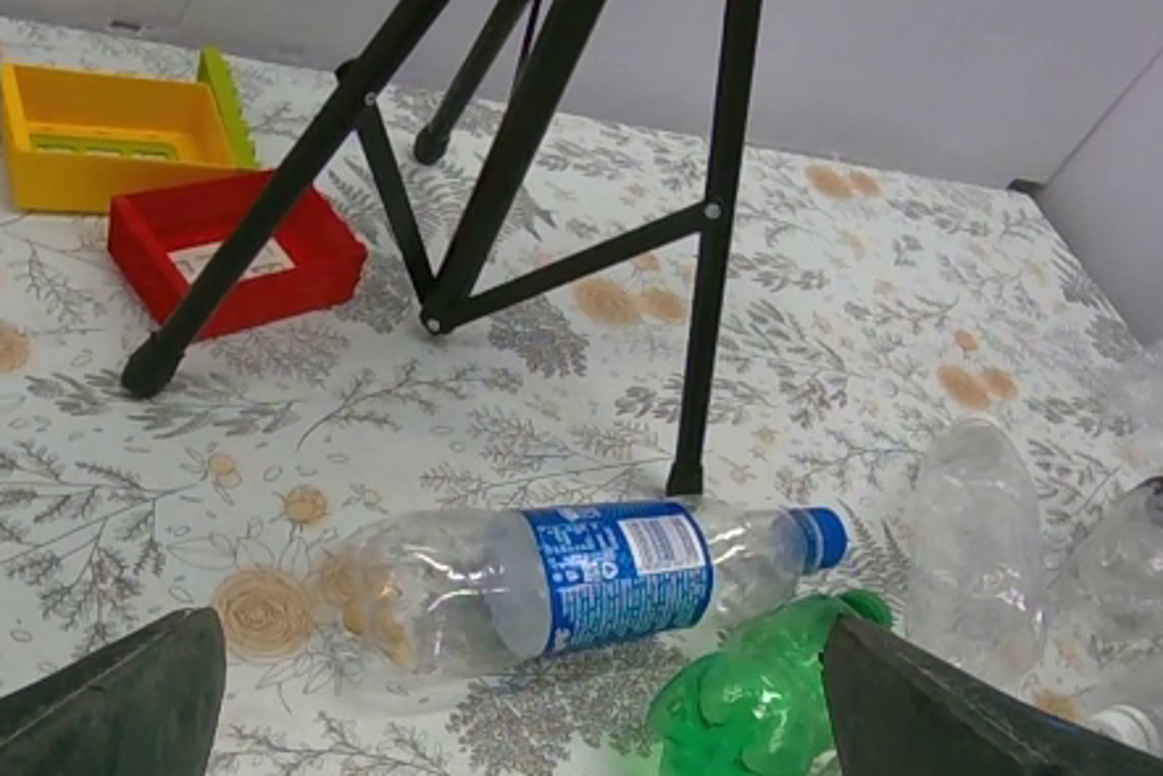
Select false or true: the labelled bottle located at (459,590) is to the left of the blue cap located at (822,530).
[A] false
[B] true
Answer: B
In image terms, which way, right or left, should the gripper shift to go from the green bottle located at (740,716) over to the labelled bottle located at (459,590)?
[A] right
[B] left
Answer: B
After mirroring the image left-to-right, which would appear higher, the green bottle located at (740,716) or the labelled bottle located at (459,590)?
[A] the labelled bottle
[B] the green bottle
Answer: A
